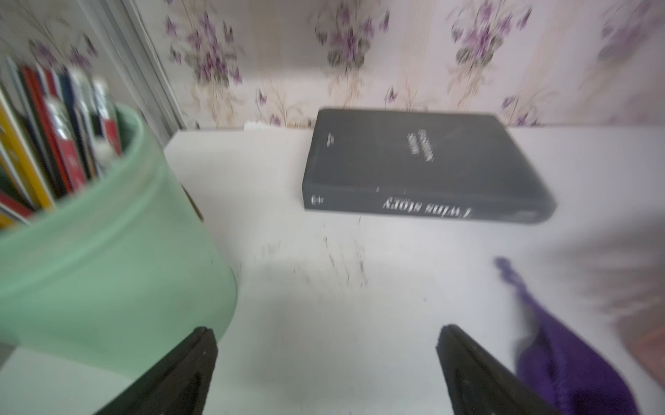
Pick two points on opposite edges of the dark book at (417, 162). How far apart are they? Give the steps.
True size ≈ 26.9 cm
Edge pixels: (308, 156), (534, 170)
Size in the image = √((534 - 308)² + (170 - 156)²) = 226 px
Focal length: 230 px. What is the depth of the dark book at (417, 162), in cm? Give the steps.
Distance = focal length · true size / size in the image = 230 · 26.9 / 226 = 27.4 cm
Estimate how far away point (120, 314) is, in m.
0.12
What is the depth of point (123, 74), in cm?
35.7
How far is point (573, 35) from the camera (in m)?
0.36
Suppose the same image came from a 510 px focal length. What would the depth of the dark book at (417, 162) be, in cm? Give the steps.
Distance = focal length · true size / size in the image = 510 · 26.9 / 226 = 60.7 cm
